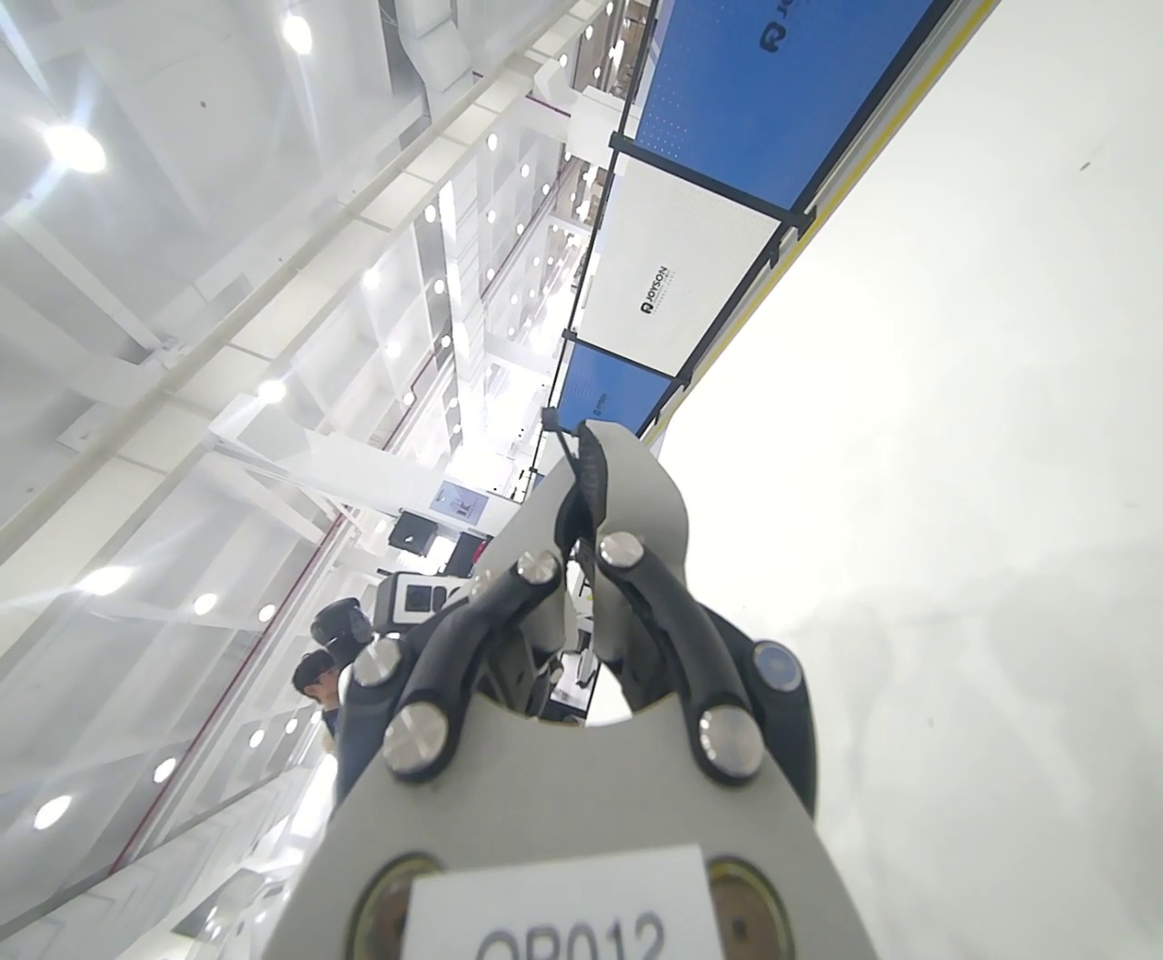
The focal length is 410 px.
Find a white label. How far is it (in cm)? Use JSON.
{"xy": [643, 905], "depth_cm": 4.6}
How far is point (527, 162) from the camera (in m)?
5.866
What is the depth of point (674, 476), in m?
0.572
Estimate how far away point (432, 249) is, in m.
4.855
